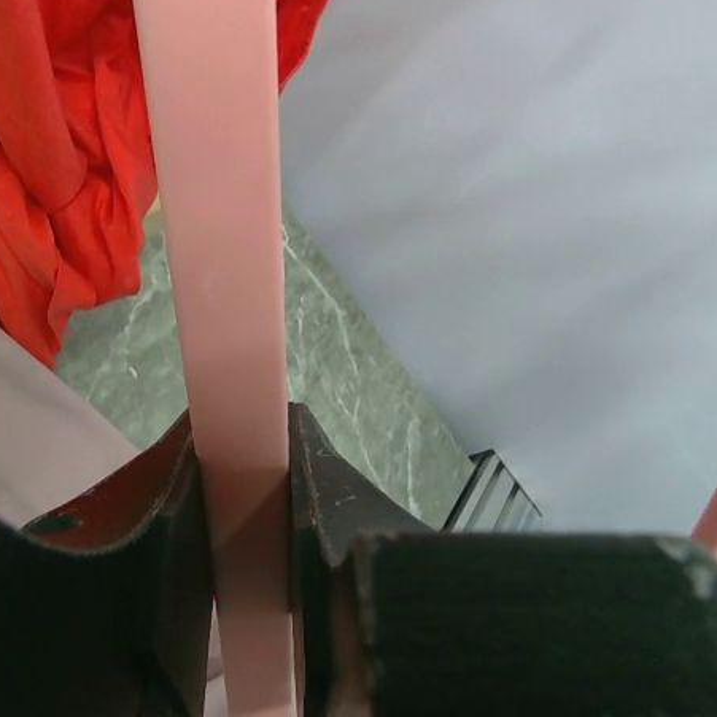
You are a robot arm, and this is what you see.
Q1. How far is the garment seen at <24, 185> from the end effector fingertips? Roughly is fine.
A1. 24cm.

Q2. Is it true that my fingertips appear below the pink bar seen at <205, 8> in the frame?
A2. Yes.

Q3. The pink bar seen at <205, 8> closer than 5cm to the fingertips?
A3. No.

